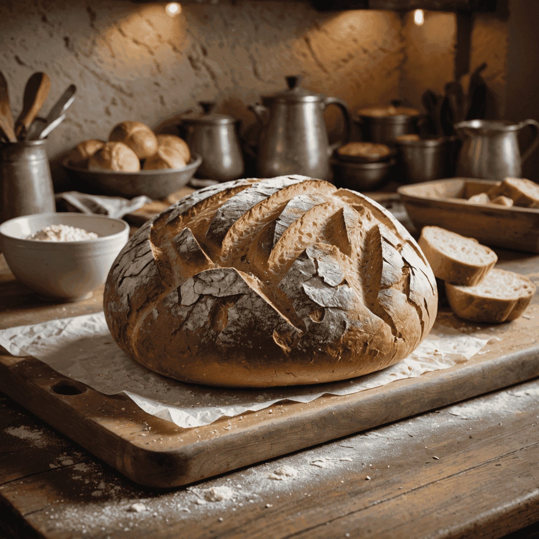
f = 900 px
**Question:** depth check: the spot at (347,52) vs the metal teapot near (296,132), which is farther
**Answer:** spot at (347,52)

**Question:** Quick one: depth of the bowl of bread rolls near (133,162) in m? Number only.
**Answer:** 1.68

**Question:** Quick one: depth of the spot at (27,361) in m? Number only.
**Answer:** 1.15

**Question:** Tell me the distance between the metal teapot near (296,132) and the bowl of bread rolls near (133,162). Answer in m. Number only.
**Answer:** 0.35

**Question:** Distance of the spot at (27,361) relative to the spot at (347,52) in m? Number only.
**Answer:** 1.25

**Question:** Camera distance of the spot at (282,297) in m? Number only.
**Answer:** 1.09

